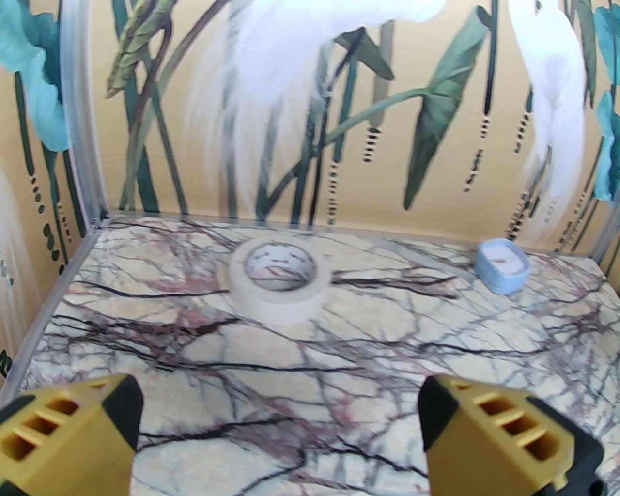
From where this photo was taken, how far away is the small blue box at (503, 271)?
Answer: 39.1 centimetres
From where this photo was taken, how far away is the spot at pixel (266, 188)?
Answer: 48.6 centimetres
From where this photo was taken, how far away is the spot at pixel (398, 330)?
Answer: 34.5 centimetres
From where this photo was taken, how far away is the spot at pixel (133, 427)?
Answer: 8.2 centimetres
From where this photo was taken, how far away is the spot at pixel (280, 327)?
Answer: 33.8 centimetres
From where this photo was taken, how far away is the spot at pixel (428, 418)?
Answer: 8.2 centimetres
